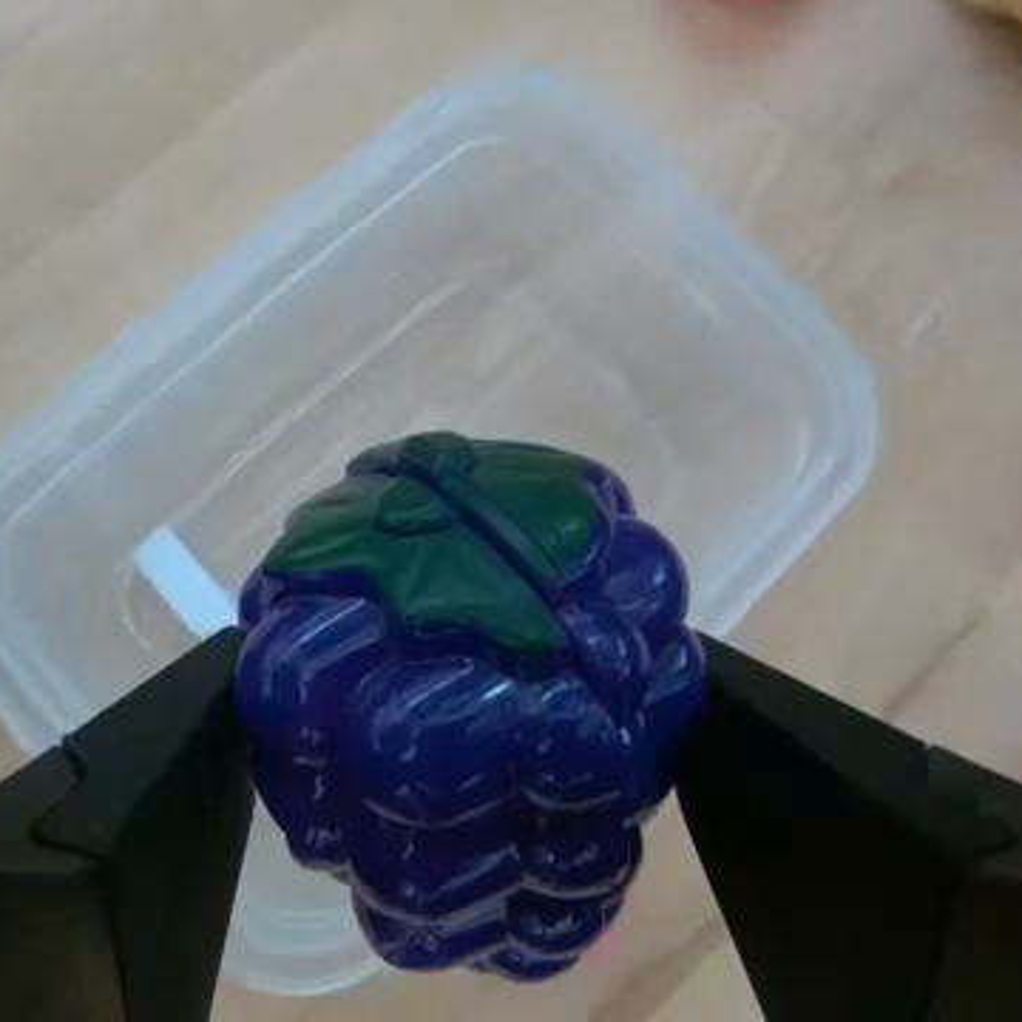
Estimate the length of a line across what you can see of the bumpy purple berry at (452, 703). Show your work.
Actual size: about 4.1 cm
Opposite edges: (236, 682), (688, 727)
Size in pixels = sqrt((688 - 236)^2 + (727 - 682)^2) = 454 px
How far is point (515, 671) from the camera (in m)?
0.075
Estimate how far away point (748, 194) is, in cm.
25.1
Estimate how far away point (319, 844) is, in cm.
8.0
